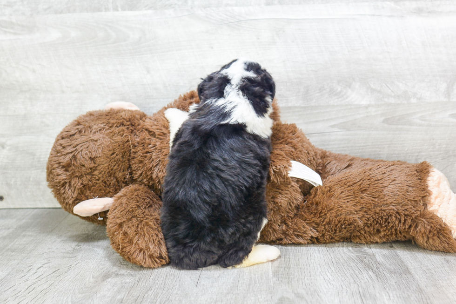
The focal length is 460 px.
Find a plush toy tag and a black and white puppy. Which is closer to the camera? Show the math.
Plush toy tag: pixel (305, 173), depth ≈ 58.2 cm
Black and white puppy: pixel (220, 171), depth ≈ 52.5 cm
Comparison: 52.5 < 58.2
Closer to the camera: black and white puppy
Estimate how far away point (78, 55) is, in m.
0.692
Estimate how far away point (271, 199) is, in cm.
57.6
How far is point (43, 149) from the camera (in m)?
0.732
